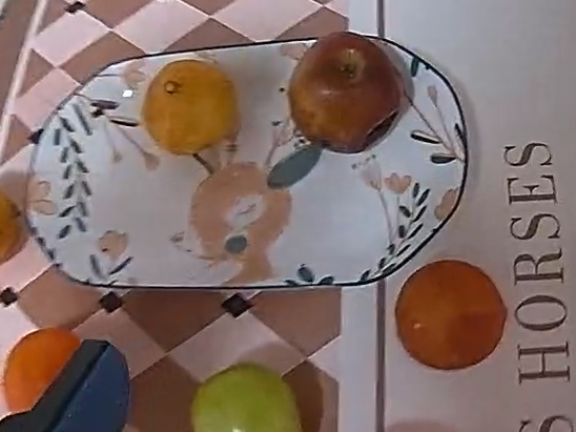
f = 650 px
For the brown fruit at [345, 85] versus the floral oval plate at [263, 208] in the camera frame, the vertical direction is up.
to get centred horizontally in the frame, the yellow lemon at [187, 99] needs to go right.
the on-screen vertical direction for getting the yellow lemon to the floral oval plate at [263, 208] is down
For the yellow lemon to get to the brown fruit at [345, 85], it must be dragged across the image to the right.
